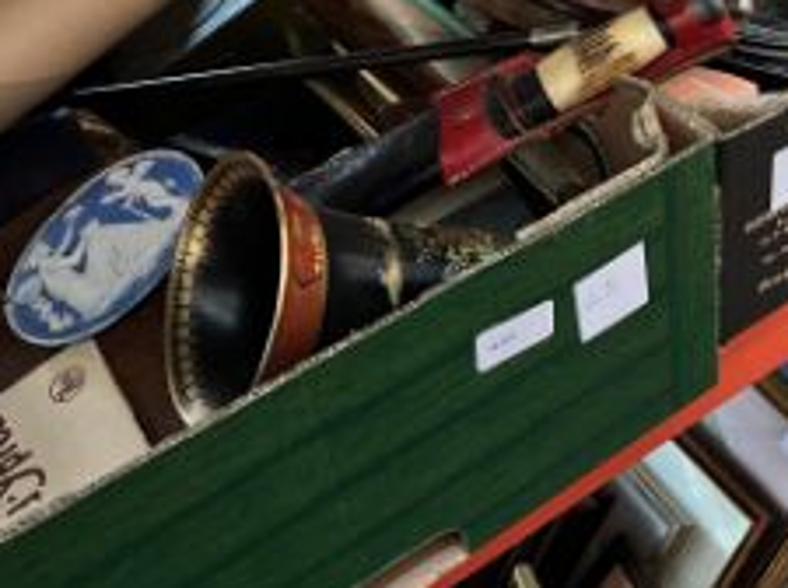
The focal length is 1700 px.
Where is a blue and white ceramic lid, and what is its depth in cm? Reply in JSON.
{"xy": [103, 250], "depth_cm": 105.8}
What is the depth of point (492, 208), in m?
1.114
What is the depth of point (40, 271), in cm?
105.2
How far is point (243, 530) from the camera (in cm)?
94.1
